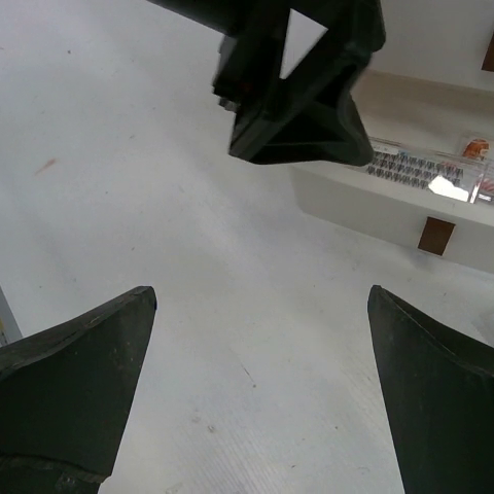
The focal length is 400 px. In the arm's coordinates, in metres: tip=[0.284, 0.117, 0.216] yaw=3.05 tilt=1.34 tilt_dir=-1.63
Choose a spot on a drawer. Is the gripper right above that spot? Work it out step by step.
Drawer: at (438, 40)
Where the gripper would land: (306, 378)
Error right in the picture ≈ 0.114 m
Error up in the picture ≈ 0.221 m
Picture right, in the arm's axes = (cos(yaw), sin(yaw)) = (cos(3.05), sin(3.05)) = (-0.996, 0.091)
Picture up, in the arm's axes = (-sin(yaw), cos(yaw)) = (-0.091, -0.996)
Move = error right * picture right + error up * picture up = 0.114 * (-0.996, 0.091) + 0.221 * (-0.091, -0.996) = (-0.134, -0.210) m
New position = tip + move = (0.284, 0.117) + (-0.134, -0.210) = (0.150, -0.093) m
Distance to move = sqrt((-0.134)^2 + (-0.210)^2) = 0.249 m
Lined up (within 0.02 m)? 0.249 >= 0.02, so no
